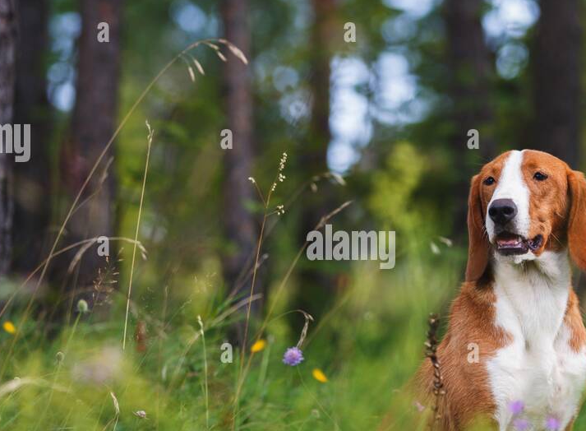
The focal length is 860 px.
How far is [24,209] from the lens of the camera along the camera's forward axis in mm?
8224

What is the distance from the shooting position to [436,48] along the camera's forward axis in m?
11.9

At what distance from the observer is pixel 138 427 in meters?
3.36

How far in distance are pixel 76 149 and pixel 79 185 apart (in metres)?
0.75

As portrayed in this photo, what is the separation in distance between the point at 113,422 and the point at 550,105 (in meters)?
6.15

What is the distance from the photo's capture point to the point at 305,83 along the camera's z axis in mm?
8549

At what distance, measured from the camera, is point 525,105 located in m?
9.91

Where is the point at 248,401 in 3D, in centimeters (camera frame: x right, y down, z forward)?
(-20, 83, 380)

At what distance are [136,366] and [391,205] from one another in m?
3.06

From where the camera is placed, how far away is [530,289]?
3380 millimetres

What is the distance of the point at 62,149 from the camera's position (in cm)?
751

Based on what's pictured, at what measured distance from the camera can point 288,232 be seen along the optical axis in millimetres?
10538

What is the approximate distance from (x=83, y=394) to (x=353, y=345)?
176 centimetres

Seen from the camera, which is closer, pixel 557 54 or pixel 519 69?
pixel 557 54

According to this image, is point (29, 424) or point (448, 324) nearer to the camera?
point (29, 424)

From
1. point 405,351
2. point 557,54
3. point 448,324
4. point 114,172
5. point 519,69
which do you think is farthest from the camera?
point 519,69

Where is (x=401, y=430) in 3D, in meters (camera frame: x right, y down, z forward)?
(0.38, 0.75, 2.95)

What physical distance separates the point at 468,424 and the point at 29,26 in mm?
6947

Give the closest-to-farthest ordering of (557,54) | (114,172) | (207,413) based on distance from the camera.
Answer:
(207,413), (114,172), (557,54)

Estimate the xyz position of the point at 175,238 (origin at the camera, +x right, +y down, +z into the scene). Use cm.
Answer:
(-76, 16, 565)

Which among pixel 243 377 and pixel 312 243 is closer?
pixel 243 377

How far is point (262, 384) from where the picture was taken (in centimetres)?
403

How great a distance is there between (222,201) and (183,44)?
1740 cm
